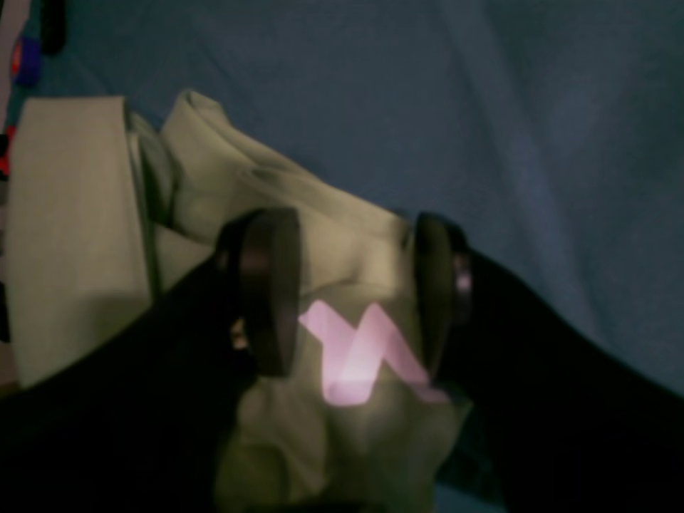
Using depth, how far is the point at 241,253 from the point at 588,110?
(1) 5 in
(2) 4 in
(2) 4 in
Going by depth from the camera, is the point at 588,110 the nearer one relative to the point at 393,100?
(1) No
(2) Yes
(2) Yes
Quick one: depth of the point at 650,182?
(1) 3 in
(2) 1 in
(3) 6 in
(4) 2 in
(1) 3 in
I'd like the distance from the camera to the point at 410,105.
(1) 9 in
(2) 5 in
(2) 5 in
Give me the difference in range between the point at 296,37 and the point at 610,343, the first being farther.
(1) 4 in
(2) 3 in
(2) 3 in
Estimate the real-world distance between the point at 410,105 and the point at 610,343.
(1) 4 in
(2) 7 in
(1) 4 in
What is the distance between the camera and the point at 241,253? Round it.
3 in
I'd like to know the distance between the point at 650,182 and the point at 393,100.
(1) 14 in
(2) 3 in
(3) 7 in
(2) 3 in
